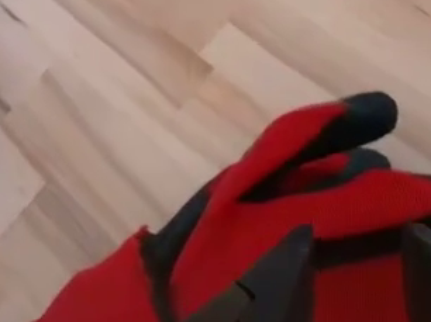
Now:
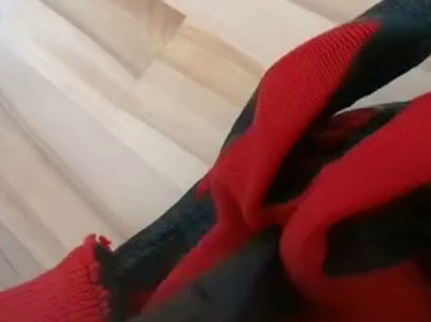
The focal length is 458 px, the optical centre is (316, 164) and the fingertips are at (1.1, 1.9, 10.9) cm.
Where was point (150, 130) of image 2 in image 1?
[185, 146]
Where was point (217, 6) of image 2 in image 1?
[236, 62]
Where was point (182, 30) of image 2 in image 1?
[210, 77]
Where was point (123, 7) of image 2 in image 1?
[169, 56]
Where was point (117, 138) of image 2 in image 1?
[161, 149]
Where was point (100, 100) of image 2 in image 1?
[150, 122]
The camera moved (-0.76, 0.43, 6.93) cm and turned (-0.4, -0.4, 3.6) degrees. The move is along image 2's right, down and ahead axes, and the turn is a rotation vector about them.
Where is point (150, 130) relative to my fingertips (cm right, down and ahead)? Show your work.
Match in image 1: (185, 146)
Lens distortion: small
Corrected for the turn = (185, 146) rotated by (0.4, 0.4, -3.6) degrees = (187, 151)
Shift in x = 187 - 150 = 37 px
Pixels from centre = 187 - 316 = -129 px
Depth = (focal length * move right - pixels from centre * move ahead) / shift = (458 * (-0.76) - (-129) * 6.93) / 37 = (-348.08 - (-893.97)) / 37 = 545.89 / 37 = 14.8 cm
Right of the camera = (x - centre x) * depth / focal length = (150 - 316) * 14.8 / 458 = -5.4 cm
Down from the camera = (y - centre y) * depth / focal length = (130 - 164) * 14.8 / 458 = -1.1 cm
From the fingertips = (right, down, depth) - fingertips = (-5.4, -1.1, 14.8) - (1.1, 1.9, 10.9) = (-6.5, -3.0, 3.9) cm
Would closing now pinch that exact spot? no
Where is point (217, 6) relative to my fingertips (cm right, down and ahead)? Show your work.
Match in image 1: (236, 62)
Lens distortion: small
Corrected for the turn = (236, 62) rotated by (0.4, 0.4, -3.6) degrees = (233, 64)
Shift in y = 64 - 6 = 58 px
Pixels from centre = 64 - 164 = -100 px
Depth = (focal length * move down - pixels from centre * move ahead) / shift = (458 * 0.43 - (-100) * 6.93) / 58 = (196.94 - (-693)) / 58 = 889.94 / 58 = 15.3 cm
Right of the camera = (x - centre x) * depth / focal length = (217 - 316) * 15.3 / 458 = -3.3 cm
Down from the camera = (y - centre y) * depth / focal length = (6 - 164) * 15.3 / 458 = -5.3 cm
From the fingertips = (right, down, depth) - fingertips = (-3.3, -5.3, 15.3) - (1.1, 1.9, 10.9) = (-4.4, -7.2, 4.4) cm
Would closing now pinch that exact spot? no
